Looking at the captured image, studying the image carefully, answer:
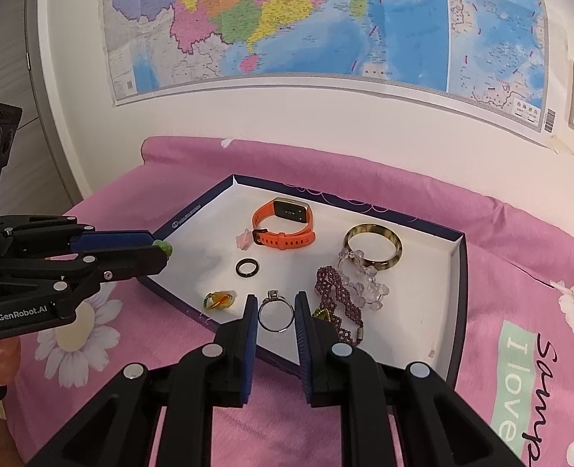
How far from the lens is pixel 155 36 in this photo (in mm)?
357

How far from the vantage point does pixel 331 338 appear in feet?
0.290

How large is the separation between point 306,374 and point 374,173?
294mm

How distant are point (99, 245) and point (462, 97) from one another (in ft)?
1.225

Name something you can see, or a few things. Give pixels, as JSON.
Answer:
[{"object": "silver ring", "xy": [275, 311]}]

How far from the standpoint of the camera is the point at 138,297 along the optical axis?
0.220 metres

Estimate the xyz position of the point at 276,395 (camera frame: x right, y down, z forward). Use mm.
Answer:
(-6, 111, 152)

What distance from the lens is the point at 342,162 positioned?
33.5 centimetres

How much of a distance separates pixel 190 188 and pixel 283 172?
0.152 m

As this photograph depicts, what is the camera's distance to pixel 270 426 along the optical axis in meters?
0.133

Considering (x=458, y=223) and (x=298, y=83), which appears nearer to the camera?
(x=458, y=223)

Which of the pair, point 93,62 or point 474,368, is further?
point 93,62

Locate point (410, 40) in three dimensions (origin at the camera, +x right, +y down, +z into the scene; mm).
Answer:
(145, -221, 206)

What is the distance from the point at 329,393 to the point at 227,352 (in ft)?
0.120

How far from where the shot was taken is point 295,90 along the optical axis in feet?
1.057

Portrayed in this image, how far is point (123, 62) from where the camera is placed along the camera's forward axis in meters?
0.440

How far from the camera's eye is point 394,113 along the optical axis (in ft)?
0.901

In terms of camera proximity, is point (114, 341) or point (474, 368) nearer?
point (474, 368)
